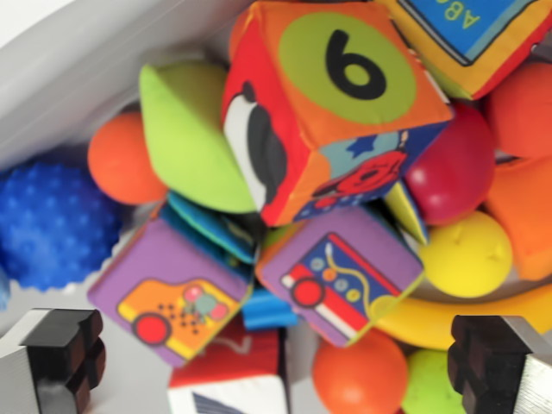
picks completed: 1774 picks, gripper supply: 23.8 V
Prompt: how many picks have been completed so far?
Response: 1774 picks have been completed.

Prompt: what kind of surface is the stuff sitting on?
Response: A pale, whitish surface

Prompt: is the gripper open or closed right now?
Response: Open

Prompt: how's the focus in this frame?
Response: The image is a bit soft, with the edges and background looking blurrier than the middle.

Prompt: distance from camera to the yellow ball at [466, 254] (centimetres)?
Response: The camera is 29.5 cm from the yellow ball at [466, 254].

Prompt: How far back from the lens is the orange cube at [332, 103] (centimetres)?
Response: The camera is 18.1 cm from the orange cube at [332, 103].

